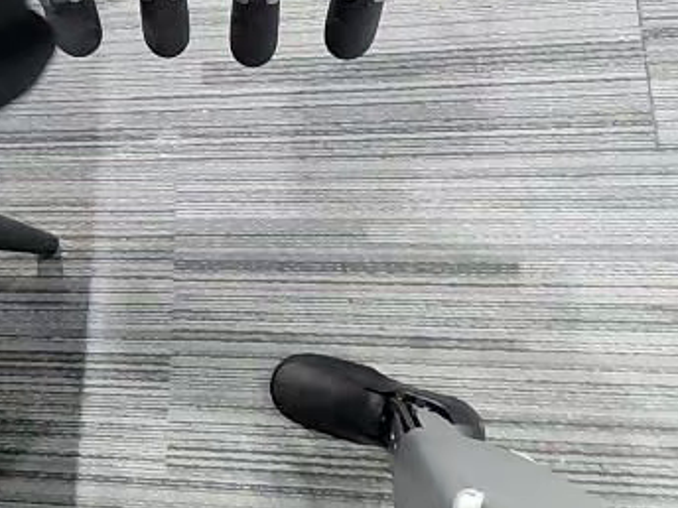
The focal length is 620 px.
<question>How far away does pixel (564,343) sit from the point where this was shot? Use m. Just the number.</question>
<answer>0.603</answer>
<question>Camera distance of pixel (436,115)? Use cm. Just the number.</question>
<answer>62.4</answer>
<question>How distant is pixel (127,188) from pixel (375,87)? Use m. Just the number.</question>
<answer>0.269</answer>
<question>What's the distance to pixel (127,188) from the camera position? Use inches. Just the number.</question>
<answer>23.8</answer>
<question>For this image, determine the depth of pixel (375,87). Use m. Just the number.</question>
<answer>0.625</answer>
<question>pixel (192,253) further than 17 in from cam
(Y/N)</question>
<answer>Y</answer>
